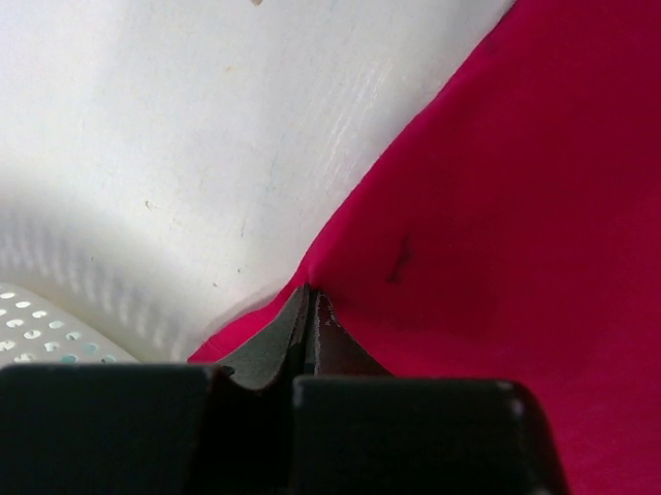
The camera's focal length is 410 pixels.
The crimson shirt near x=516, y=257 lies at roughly 4.6 in from the camera.
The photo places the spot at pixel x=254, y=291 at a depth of 6.5 in.
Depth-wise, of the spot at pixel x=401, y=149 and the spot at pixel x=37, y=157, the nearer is the spot at pixel x=401, y=149.
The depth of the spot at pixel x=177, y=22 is 5.2 in.
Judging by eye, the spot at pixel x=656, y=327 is 4.4 in from the camera.
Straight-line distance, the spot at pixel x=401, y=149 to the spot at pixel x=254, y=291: 3.3 in.
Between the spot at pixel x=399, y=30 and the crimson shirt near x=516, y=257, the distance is 2.8 in.
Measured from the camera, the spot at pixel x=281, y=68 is 5.0 in away.
